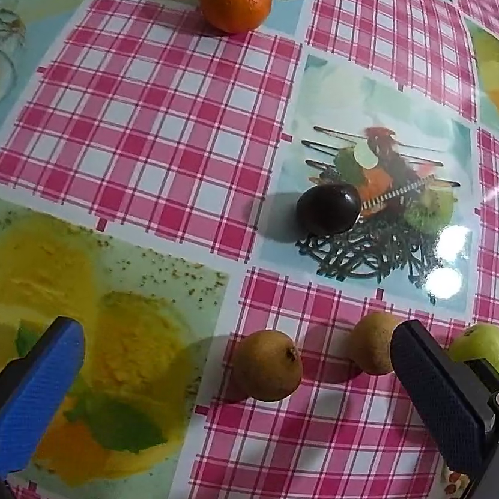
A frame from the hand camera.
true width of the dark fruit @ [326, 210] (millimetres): 27
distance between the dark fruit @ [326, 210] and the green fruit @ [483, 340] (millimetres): 93
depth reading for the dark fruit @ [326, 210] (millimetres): 141
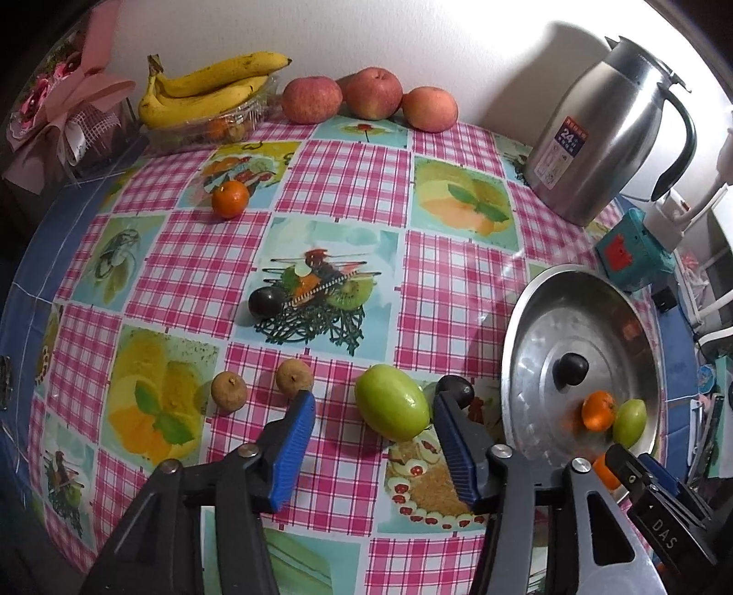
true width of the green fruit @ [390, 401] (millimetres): 37
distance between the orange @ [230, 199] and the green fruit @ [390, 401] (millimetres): 211
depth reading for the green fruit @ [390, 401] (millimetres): 155
